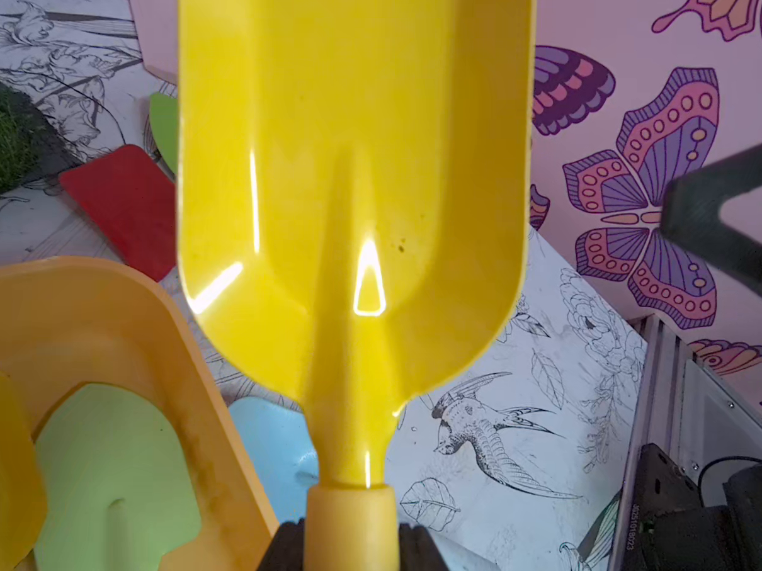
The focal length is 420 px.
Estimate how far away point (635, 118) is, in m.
0.462
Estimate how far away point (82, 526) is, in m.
0.205
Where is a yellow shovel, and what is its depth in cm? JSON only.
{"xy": [354, 165], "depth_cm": 9.3}
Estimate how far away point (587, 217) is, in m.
0.540
